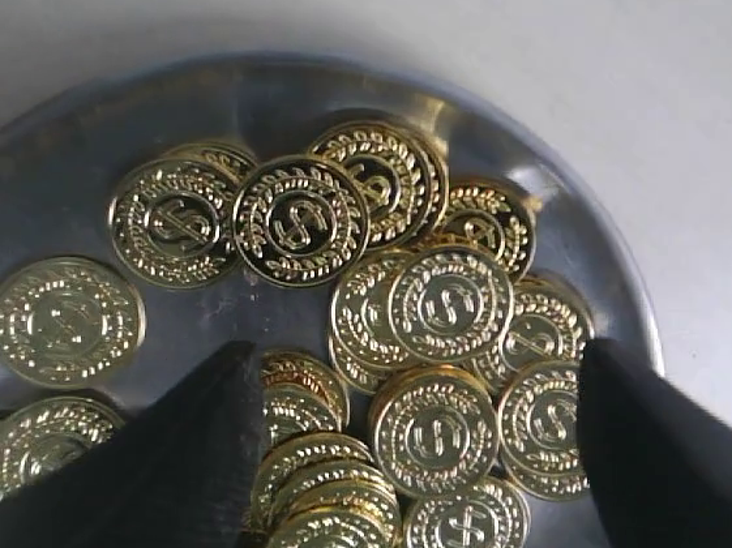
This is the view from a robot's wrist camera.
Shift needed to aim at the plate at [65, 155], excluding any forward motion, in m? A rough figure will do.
Correction is 0.08 meters left and 0.03 meters up.

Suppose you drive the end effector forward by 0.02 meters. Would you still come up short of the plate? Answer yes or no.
yes

